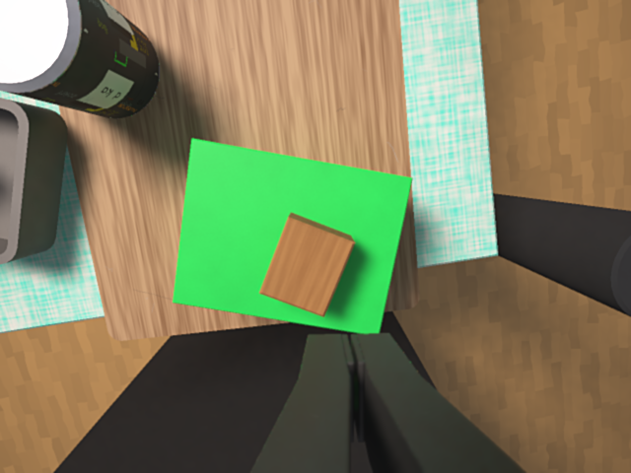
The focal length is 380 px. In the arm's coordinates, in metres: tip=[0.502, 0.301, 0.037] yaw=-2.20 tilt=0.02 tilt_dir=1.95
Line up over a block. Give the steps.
Block: at (307, 264)
Where the gripper would land: (330, 269)
Error right in the image ≈ -0.013 m
Error up in the image ≈ 0.003 m
Image right, in the arm's axes = (cos(yaw), sin(yaw)) = (cos(-2.20), sin(-2.20)) = (-0.589, -0.808)
Image up, in the arm's axes = (-sin(yaw), cos(yaw)) = (0.808, -0.589)
Move = error right × image right + error up × image up = -0.013 × (-0.589, -0.808) + 0.003 × (0.808, -0.589) = (0.010, 0.009) m
Target = tip + move = (0.502, 0.301) + (0.010, 0.009) = (0.512, 0.310) m
Distance to move = √(0.010² + 0.009²) = 0.013 m
Lined up before the move (within 0.02 m)? 0.013 < 0.02, so yes
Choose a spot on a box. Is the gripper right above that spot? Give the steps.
Box: at (252, 220)
Where the gripper would land: (330, 269)
Error right in the image ≈ -0.046 m
Error up in the image ≈ 0.024 m
Image right, in the arm's axes = (cos(yaw), sin(yaw)) = (cos(-2.20), sin(-2.20)) = (-0.589, -0.808)
Image up, in the arm's axes = (-sin(yaw), cos(yaw)) = (0.808, -0.589)
Move = error right × image right + error up × image up = -0.046 × (-0.589, -0.808) + 0.024 × (0.808, -0.589) = (0.046, 0.023) m
Target = tip + move = (0.502, 0.301) + (0.046, 0.023) = (0.548, 0.324) m
Distance to move = √(0.046² + 0.023²) = 0.051 m
Lined up (within 0.02 m)? 0.051 ≥ 0.02, so no
